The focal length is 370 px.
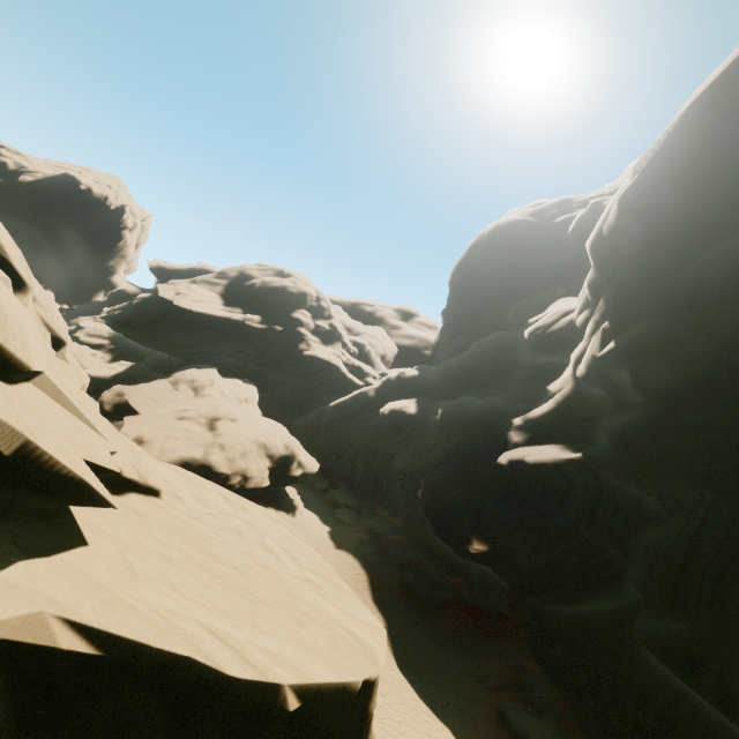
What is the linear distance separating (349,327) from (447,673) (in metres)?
61.3

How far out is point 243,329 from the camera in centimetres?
4484

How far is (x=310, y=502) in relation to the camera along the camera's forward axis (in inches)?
1577

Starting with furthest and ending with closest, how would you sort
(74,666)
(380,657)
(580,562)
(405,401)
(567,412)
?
(405,401) > (567,412) > (580,562) > (380,657) > (74,666)

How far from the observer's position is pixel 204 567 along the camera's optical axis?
581 cm

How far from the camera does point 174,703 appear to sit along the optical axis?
3.86m

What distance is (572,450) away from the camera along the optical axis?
20766 mm

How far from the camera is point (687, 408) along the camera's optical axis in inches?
573

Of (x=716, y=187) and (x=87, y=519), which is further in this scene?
(x=716, y=187)

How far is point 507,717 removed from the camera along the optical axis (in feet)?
56.0

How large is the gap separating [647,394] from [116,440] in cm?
2020

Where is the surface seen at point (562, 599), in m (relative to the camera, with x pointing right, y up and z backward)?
(9.44, -11.24, -18.03)

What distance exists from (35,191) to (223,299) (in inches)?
1468

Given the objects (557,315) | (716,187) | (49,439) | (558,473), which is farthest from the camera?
(557,315)

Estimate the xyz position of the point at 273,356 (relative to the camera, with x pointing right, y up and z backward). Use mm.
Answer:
(-13088, 1802, -50156)

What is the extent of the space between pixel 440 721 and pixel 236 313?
134ft

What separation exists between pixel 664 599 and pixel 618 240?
18.4 meters

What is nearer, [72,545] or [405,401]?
[72,545]

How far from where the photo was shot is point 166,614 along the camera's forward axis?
4.29m

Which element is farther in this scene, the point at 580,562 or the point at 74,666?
the point at 580,562

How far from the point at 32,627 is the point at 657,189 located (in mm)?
25334

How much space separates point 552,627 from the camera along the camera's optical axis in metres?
17.3

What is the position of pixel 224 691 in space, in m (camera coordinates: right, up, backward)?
(-1.57, -3.48, -4.00)
